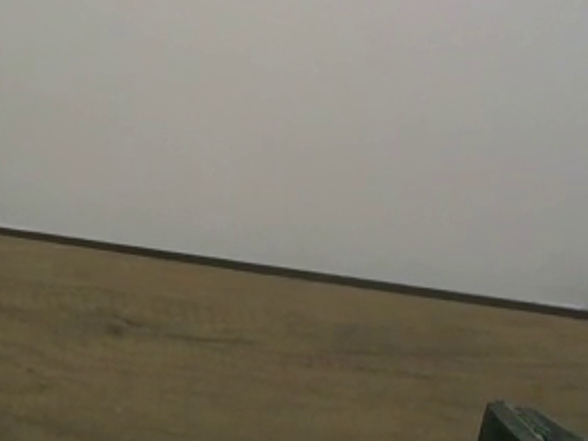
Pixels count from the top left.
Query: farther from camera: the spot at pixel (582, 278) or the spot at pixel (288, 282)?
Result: The spot at pixel (582, 278)
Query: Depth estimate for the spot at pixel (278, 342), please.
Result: 0.620 meters
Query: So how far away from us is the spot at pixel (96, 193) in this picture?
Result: 0.653 meters
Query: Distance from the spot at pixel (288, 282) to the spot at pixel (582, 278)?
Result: 0.300 meters
